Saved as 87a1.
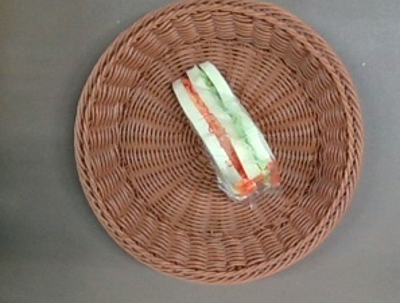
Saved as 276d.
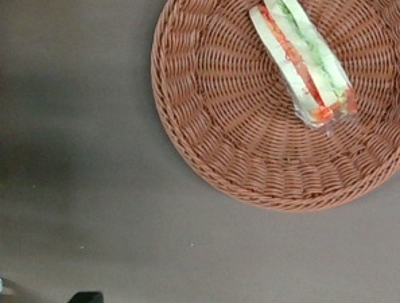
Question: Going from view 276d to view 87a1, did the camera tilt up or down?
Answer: Up

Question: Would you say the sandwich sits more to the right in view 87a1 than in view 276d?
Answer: No

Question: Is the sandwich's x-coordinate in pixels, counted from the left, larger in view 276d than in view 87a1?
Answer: Yes

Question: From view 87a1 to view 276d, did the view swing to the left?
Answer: Yes

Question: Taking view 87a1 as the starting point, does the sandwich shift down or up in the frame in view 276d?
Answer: Up

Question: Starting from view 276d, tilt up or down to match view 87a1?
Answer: Up

